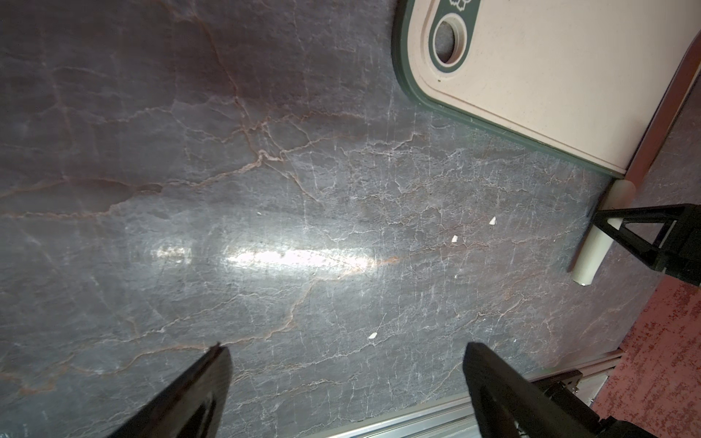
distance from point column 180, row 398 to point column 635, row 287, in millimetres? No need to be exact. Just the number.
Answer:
744
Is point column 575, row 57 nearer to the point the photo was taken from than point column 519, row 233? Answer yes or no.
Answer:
yes
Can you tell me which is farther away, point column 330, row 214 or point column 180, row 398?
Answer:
point column 330, row 214
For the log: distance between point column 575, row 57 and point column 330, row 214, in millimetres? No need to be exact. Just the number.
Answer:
239
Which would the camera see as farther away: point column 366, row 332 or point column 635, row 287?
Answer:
point column 635, row 287
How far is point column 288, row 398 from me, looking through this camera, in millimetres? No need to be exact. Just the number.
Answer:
219
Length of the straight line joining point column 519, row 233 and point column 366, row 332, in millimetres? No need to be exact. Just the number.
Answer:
197
